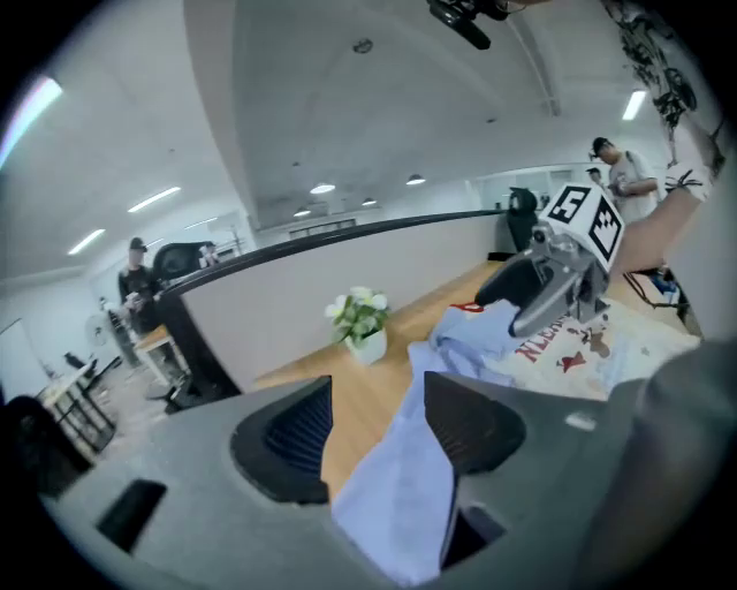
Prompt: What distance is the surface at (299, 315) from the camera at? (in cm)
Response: ~35.7cm

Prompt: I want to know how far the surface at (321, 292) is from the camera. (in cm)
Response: ~37.6cm

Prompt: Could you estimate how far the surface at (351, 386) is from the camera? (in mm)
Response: ~281mm

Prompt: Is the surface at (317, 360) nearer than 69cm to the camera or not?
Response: yes

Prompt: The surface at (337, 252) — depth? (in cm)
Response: ~37.9cm

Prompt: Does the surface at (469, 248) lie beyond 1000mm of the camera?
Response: no

